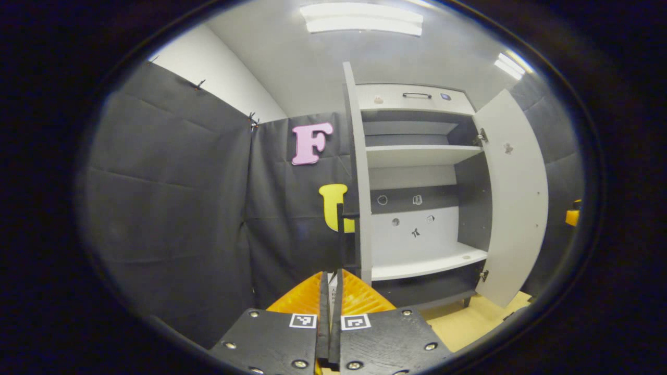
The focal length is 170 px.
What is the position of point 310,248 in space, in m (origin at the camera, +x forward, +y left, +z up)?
(1.018, 0.140, -0.429)

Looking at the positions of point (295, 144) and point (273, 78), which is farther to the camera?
point (273, 78)

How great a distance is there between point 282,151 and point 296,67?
1.50 meters

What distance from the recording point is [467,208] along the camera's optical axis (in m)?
0.61

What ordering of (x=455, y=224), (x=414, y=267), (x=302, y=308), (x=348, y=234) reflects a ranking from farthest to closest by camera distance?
(x=348, y=234) > (x=455, y=224) > (x=414, y=267) > (x=302, y=308)

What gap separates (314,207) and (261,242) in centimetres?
46.1

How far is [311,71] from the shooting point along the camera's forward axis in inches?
63.89

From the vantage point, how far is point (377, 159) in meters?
0.61

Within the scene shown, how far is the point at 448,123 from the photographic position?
59.1 centimetres

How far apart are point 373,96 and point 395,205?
565mm

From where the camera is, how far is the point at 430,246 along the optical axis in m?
0.72

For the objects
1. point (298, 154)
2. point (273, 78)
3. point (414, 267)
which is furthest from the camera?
point (273, 78)

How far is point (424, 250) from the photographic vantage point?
69.3 cm

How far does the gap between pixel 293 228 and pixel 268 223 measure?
16.9cm

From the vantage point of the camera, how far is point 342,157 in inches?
42.59

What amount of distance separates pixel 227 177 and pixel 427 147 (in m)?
1.03

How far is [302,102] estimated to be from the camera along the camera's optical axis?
2378mm

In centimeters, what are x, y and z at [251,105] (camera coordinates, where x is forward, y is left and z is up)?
(153.3, 92.8, 110.2)

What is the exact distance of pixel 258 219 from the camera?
3.347ft

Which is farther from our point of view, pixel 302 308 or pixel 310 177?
pixel 310 177

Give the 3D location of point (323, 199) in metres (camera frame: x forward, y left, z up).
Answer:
(1.050, 0.054, -0.066)

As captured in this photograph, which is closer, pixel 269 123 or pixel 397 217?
pixel 397 217

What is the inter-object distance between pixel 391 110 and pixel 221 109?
1005 mm
